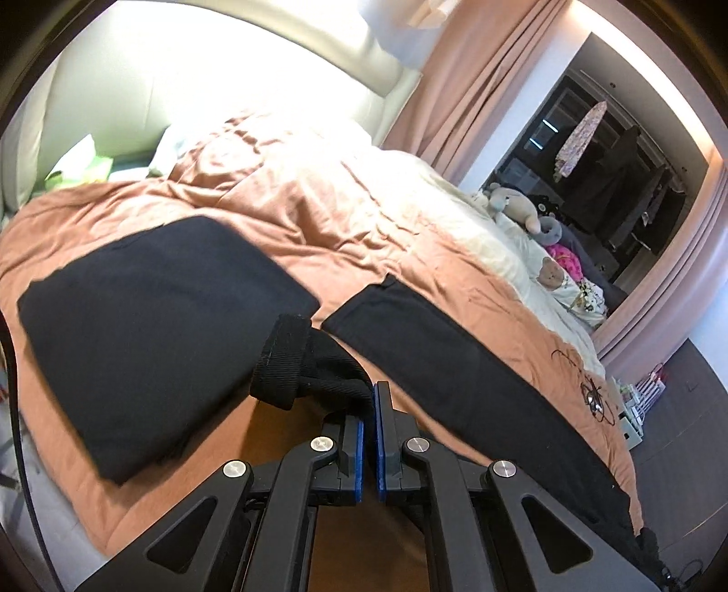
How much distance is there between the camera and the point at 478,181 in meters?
1.395

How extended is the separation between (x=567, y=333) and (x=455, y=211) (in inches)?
29.74

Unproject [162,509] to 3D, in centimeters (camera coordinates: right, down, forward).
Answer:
(-15.5, 14.7, 13.4)

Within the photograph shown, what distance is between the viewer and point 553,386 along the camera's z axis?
1.941 ft

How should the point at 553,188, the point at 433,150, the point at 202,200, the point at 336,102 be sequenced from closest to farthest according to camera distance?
the point at 202,200, the point at 336,102, the point at 433,150, the point at 553,188

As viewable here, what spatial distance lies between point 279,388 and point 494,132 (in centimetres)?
169.3

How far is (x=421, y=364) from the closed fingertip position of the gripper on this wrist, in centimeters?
30.3

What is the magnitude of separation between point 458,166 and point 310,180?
4.086 feet

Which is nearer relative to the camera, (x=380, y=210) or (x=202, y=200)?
(x=202, y=200)

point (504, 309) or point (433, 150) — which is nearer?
point (504, 309)

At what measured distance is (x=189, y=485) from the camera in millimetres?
161

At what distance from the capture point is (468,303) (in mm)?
628

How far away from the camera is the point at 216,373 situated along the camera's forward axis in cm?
21.4

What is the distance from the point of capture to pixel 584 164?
50.48 inches

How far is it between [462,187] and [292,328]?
1638 mm

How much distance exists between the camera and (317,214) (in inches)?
18.59

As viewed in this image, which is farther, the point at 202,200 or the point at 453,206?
the point at 453,206

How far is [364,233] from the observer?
1.898 feet

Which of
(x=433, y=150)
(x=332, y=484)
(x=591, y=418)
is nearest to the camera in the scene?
(x=332, y=484)

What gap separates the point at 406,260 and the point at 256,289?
0.385 meters

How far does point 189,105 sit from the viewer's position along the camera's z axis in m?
0.418

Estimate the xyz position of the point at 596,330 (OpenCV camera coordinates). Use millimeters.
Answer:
(1520, 86, 1382)

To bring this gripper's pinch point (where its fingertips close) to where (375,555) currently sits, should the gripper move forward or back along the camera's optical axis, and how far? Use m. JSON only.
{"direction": "forward", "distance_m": 0.052}

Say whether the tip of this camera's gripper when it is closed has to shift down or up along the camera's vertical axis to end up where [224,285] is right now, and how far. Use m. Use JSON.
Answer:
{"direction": "up", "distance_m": 0.069}

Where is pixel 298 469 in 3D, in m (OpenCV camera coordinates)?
(-0.018, 0.042, 0.067)

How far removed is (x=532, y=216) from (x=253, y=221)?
61.57 inches

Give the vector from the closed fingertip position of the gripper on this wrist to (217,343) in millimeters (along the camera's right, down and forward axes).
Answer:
(-134, -11, 101)
